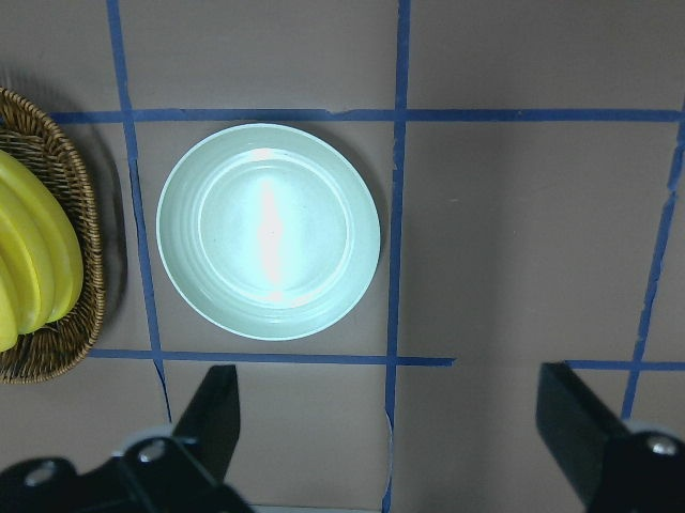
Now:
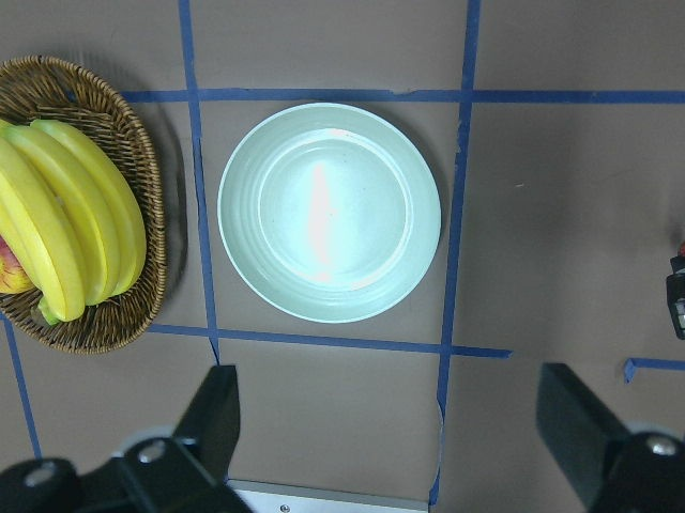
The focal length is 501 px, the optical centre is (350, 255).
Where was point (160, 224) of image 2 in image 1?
[96, 248]
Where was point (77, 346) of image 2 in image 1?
[13, 376]
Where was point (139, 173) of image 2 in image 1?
[73, 196]
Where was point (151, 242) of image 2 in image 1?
[88, 266]
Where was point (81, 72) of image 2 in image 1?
[8, 94]
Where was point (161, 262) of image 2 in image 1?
[98, 286]
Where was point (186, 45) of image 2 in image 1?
[119, 66]
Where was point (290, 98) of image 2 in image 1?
[228, 119]
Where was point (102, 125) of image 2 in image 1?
[32, 147]
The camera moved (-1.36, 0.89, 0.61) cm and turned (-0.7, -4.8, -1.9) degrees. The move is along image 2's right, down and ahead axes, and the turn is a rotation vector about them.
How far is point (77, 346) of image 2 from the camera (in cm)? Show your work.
Match in image 1: (13, 376)
Lens distortion: small
With the camera's turn undone = (13, 376) rotated by (0.7, 4.8, 1.9) degrees = (68, 354)
Disparity in x = 68 - 77 = -9 px, too small to triangulate
Depth ≈ 50.1 cm
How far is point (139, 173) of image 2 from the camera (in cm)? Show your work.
Match in image 1: (73, 196)
Lens distortion: small
With the camera's turn undone = (73, 196) rotated by (0.7, 4.8, 1.9) degrees = (127, 184)
Disparity in x = 127 - 139 = -12 px
Pixels from centre = 127 - 350 = -223 px
Depth = (focal length * move right - pixels from centre * move ahead) / disparity = (501 * (-1.36) - (-223) * 0.61) / (-12) = (-681.36 - (-136.03)) / (-12) = -545.33 / (-12) = 45.4 cm
